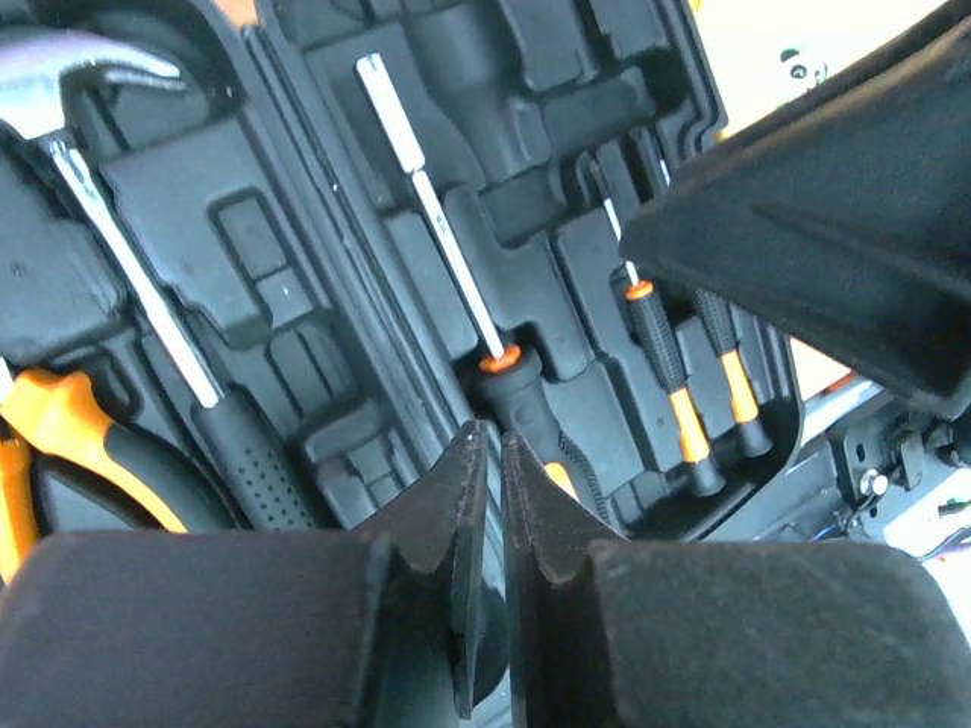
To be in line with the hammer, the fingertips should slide 0.116 meters left.
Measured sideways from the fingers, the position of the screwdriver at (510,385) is 0.005 meters right.
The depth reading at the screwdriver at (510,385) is 0.200 meters.
